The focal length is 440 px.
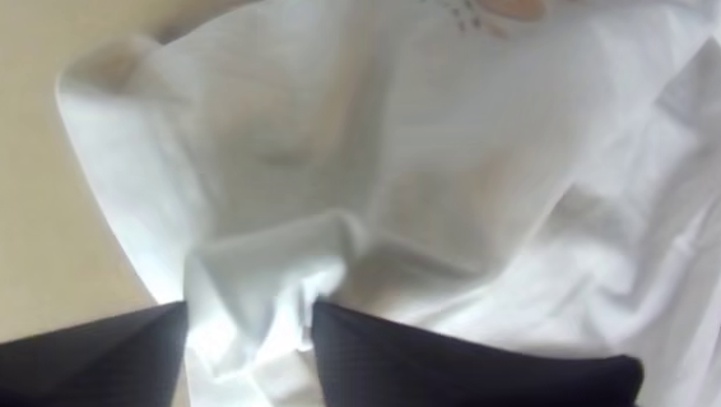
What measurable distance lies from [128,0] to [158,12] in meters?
0.02

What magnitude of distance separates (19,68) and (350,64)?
6.03 inches

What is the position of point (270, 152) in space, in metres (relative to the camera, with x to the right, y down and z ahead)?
(-0.030, -0.017, 0.145)

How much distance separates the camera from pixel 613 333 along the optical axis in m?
0.15

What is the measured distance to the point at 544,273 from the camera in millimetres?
147

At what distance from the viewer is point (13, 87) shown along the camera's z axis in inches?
5.84

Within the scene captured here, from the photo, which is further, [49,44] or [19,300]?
[49,44]

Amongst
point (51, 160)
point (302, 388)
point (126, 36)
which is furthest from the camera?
point (126, 36)

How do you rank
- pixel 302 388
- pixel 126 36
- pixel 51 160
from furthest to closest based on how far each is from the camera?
pixel 126 36 → pixel 51 160 → pixel 302 388

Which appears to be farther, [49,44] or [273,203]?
[49,44]

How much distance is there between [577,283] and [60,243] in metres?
0.19

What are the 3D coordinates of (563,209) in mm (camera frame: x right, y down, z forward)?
(80, 2, 158)

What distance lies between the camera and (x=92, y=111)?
13.8 cm

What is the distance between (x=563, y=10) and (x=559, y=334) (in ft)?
0.51

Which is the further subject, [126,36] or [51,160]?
[126,36]

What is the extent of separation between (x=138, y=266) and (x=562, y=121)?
169 mm

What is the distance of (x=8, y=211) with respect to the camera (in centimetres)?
13.0

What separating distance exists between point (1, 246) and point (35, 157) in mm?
39

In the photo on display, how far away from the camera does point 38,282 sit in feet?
0.41

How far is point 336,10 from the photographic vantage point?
16.7 centimetres

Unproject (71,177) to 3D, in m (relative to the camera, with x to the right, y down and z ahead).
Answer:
(-0.107, -0.010, 0.139)

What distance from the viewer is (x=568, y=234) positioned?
0.510ft

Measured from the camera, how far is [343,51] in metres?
0.16
